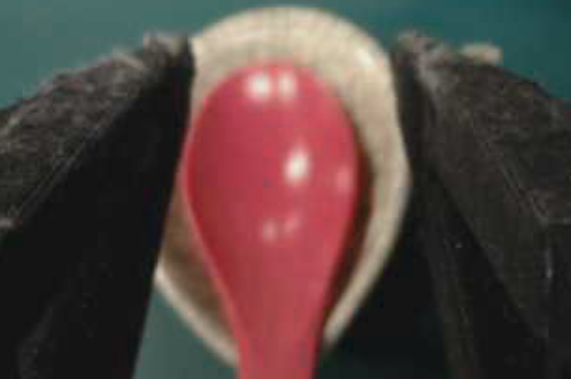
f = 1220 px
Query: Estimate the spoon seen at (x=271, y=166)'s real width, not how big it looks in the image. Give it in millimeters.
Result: approximately 29 mm
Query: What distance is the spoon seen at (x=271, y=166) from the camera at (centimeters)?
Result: approximately 25.4 cm
